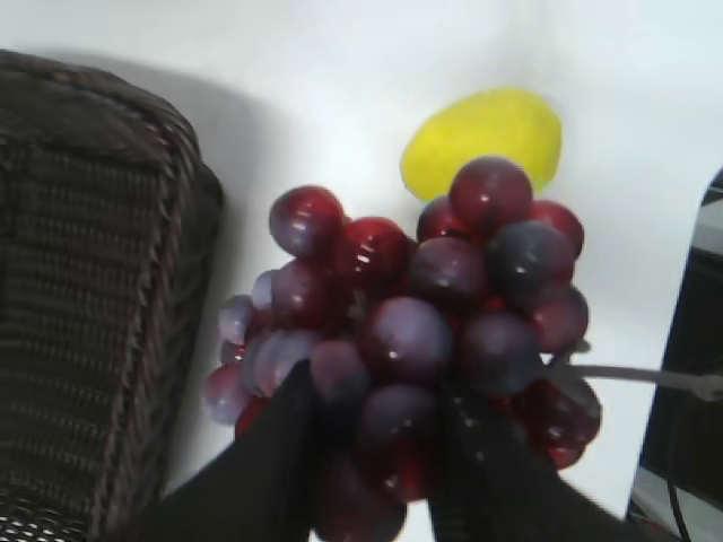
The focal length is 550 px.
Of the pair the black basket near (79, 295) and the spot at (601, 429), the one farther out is the black basket near (79, 295).
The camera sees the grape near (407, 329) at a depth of 10.2 centimetres.
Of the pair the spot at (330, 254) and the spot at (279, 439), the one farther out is the spot at (330, 254).
